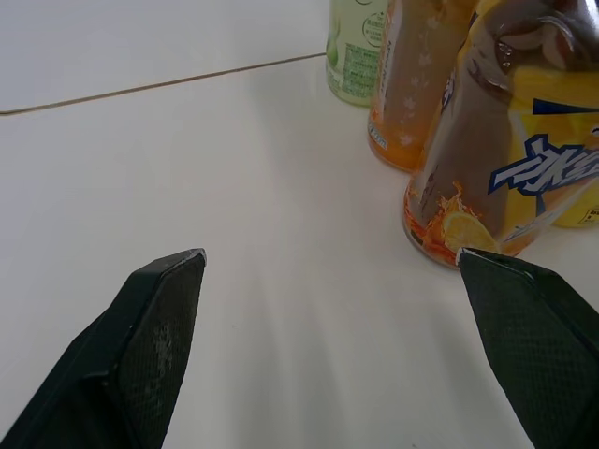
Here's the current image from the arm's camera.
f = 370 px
the surface at 415,52 or the surface at 498,116 farther away ... surface at 415,52
distance camera to the yellow-capped brown bottle seen at 487,160 (cm) ... 12.3
line length the yellow-capped brown bottle seen at 487,160 to the surface at 569,128 (cm) ... 2.5
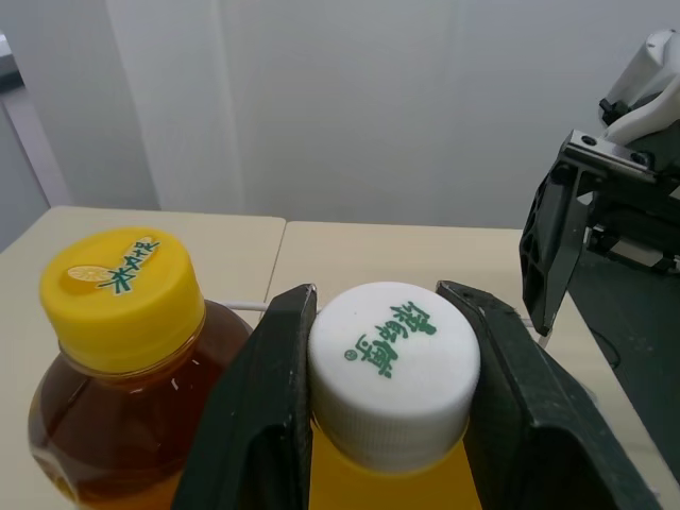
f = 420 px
the yellow cap seen at 117,288 or the surface at 649,261 farther away ... surface at 649,261
distance camera to the surface at 173,336 (cm) ... 9.4
line length the yellow cap seen at 117,288 to the surface at 222,398 (cm) ... 4.1
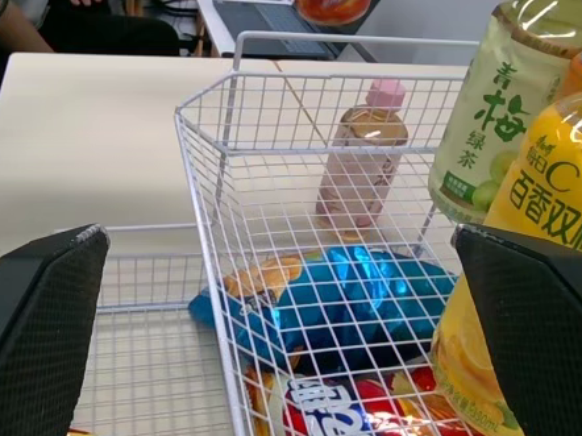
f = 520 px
the surface at 537,208 or the surface at 374,200 farther away ... surface at 374,200
distance camera to the surface at 555,67 (cm) ... 23.6
line length the surface at 453,215 to the surface at 374,200 (cm) ... 16.4
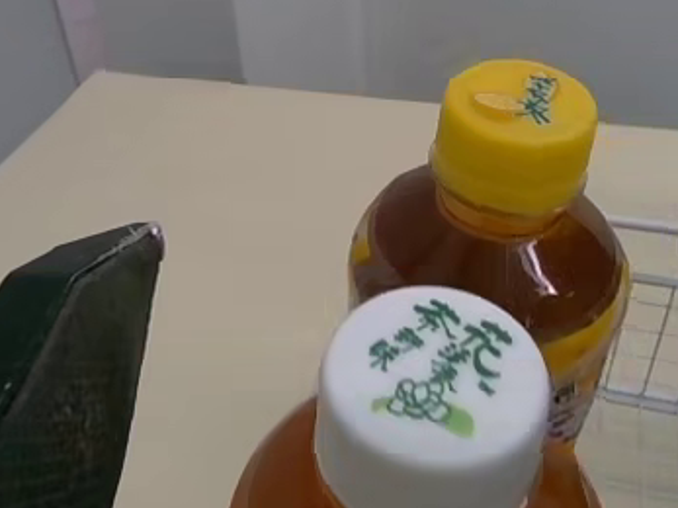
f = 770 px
the surface at 594,274 or the white cap seen at 428,376 farther away ... surface at 594,274
distance camera to the surface at 358,440 (cm) ... 7.6
line length the white cap seen at 428,376 to the surface at 116,348 (cm) ... 3.3
